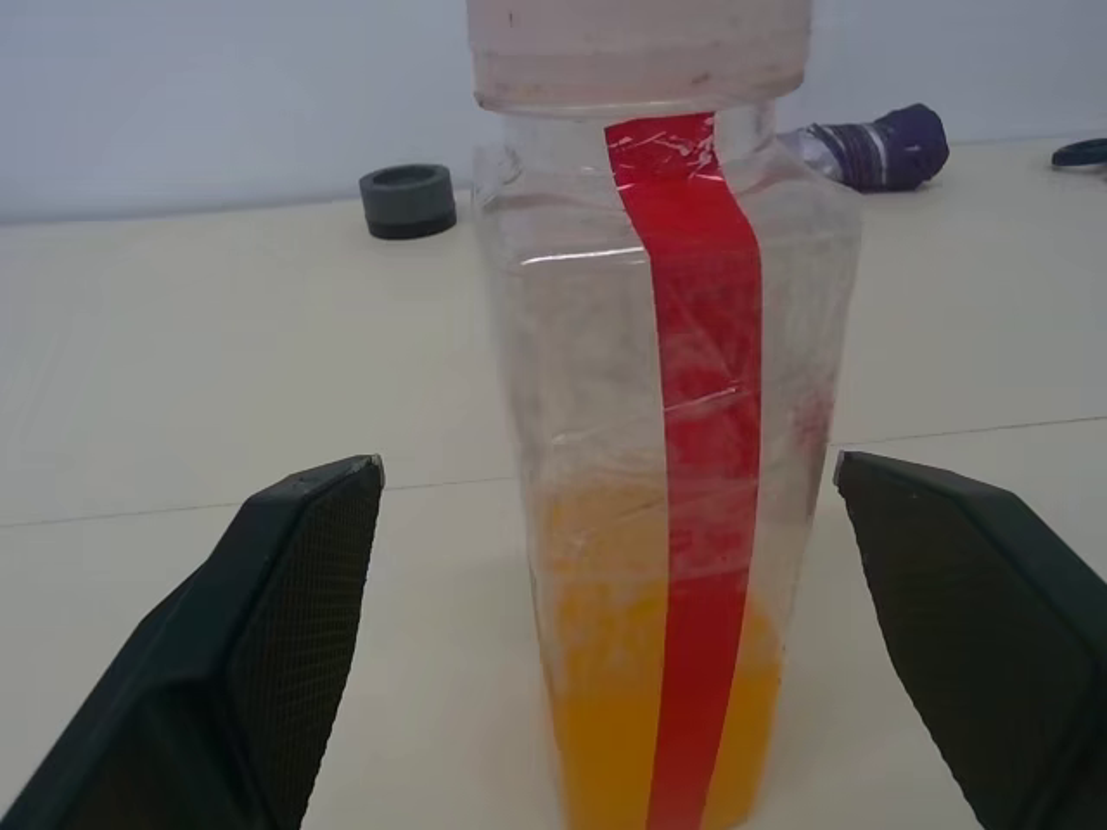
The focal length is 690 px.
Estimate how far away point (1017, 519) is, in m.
0.071
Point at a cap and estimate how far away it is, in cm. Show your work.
Pixel: (409, 197)
Edge pixels: (363, 208), (452, 195)
Size in the image = √((452 - 363)² + (208 - 195)²) = 90 px
Actual size ≈ 6.2 cm
Distance from the camera = focal length × actual size / size in the image = 690 × 6.2 / 90 = 47.5 cm
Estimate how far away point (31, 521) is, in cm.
23.9
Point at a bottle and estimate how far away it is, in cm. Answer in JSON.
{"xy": [670, 509], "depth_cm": 10.2}
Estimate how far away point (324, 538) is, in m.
0.077
